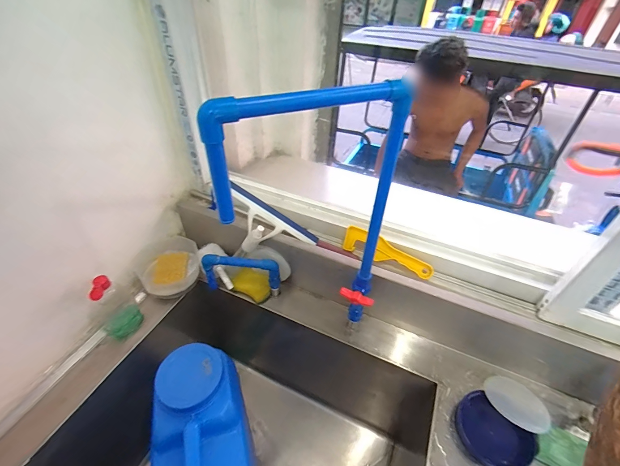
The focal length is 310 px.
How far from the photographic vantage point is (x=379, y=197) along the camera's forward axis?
0.484 metres

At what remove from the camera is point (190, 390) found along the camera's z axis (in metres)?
0.562

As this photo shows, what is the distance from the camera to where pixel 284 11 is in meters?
0.839

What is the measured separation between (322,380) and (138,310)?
74.0cm

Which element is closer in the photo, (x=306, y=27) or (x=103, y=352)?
(x=103, y=352)

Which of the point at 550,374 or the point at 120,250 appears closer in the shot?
the point at 550,374

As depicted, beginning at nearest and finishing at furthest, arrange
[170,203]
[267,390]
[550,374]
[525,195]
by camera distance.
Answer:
1. [550,374]
2. [170,203]
3. [267,390]
4. [525,195]

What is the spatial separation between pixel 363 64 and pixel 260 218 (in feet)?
5.006

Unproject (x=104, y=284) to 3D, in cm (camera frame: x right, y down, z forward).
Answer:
(-40.0, 10.1, 60.1)

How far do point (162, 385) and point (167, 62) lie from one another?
0.640 meters

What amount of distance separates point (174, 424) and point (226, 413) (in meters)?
0.087

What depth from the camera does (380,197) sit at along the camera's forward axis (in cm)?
48.3

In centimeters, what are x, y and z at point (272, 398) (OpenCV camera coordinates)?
(-12.2, 53.9, 102.1)

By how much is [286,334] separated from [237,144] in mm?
680

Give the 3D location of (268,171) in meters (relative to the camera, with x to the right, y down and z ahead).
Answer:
(-0.144, -0.213, 1.072)

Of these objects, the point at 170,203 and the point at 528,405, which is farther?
the point at 170,203

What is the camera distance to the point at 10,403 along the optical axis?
53.6 centimetres

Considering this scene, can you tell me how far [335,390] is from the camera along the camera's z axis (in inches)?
45.57

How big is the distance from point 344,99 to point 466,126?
1826mm

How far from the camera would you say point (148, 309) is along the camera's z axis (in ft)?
2.443

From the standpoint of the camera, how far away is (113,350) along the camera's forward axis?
0.660 m

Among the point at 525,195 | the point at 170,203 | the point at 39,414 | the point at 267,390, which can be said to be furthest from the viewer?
the point at 525,195

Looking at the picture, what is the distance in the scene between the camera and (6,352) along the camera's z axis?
1.661ft
